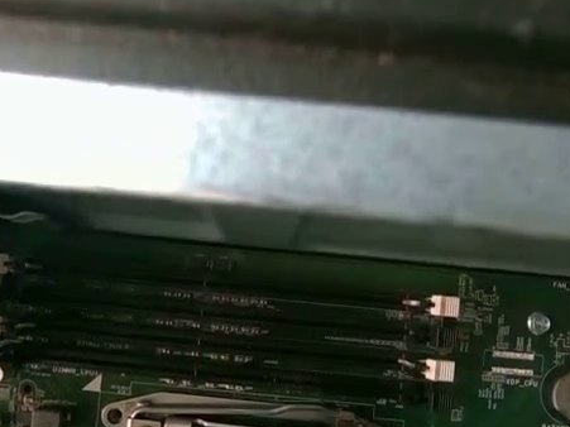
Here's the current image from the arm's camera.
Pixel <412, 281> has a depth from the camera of 17.6 centimeters.
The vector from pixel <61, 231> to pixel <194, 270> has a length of 5.0 centimeters.
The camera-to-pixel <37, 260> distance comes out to 17.1 centimeters.
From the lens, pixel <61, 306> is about 17.1 centimeters away.
